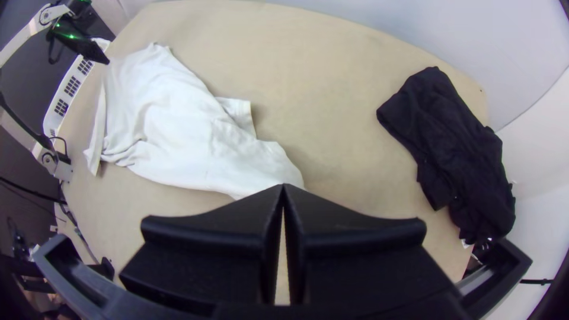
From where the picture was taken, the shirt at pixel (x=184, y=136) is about 290 mm away.
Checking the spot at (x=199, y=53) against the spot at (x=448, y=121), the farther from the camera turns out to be the spot at (x=199, y=53).
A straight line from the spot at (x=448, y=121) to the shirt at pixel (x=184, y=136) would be 427 mm long.
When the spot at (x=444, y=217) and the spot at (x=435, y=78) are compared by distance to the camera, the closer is the spot at (x=444, y=217).
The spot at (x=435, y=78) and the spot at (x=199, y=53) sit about 478 mm from each other.
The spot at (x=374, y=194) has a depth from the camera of 261 mm.
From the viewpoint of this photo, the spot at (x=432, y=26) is 335 mm away.
